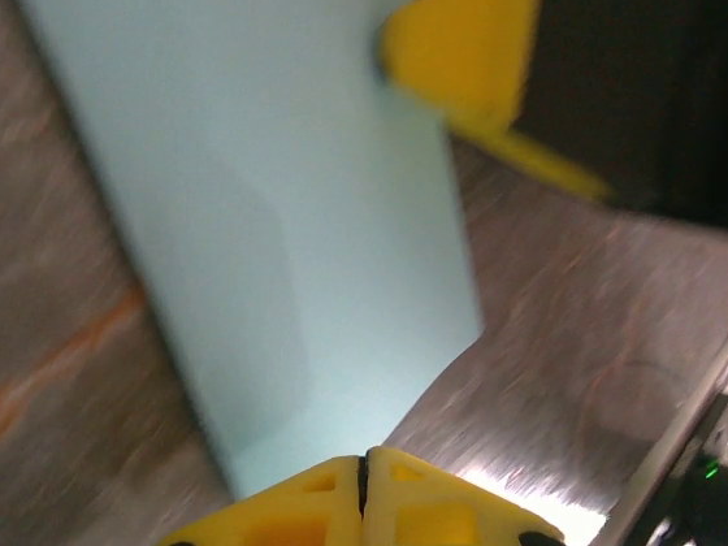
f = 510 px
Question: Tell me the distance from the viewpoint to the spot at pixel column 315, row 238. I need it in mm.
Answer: It's about 120 millimetres away.

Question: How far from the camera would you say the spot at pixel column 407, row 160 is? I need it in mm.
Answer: Close to 138 millimetres.

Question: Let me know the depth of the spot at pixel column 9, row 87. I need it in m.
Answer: It's 0.078 metres away.

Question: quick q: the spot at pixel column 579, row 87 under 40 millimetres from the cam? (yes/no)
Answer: No

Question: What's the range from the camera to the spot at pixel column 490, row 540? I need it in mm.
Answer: Estimated at 61 millimetres.

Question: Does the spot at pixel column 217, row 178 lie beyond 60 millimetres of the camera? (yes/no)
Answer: Yes

